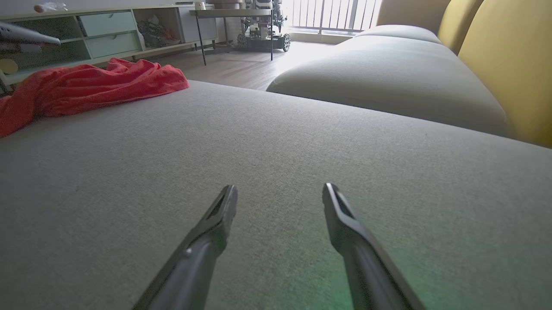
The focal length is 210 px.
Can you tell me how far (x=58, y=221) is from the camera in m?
0.146

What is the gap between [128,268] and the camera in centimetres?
12.0

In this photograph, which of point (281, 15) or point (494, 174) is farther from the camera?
point (281, 15)

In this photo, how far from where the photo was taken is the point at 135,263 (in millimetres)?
122

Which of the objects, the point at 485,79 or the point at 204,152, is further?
the point at 485,79

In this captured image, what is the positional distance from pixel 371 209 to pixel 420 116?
41.3 cm

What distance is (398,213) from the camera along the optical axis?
14.2cm

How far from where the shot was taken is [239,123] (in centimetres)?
25.2

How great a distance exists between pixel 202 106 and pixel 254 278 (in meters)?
0.254

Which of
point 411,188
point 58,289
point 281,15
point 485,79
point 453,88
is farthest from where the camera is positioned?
point 281,15

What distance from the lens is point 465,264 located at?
115 millimetres

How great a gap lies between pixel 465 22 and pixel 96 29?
247.2 cm

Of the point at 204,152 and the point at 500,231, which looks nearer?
the point at 500,231

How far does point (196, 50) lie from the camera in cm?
281.7

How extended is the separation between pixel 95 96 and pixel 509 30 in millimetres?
1039

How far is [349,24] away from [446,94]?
365.1 cm

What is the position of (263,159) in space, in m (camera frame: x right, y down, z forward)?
(-0.012, -0.011, 0.191)

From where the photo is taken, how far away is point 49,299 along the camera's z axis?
0.358ft

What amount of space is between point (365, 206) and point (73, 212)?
0.692 ft

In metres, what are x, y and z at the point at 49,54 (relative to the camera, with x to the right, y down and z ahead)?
(-1.762, -0.923, 1.545)

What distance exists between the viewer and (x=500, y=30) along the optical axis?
638 mm

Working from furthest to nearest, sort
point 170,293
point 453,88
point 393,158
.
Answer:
1. point 453,88
2. point 393,158
3. point 170,293

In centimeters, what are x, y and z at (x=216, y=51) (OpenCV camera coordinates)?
(-76.6, -153.5, 268.2)
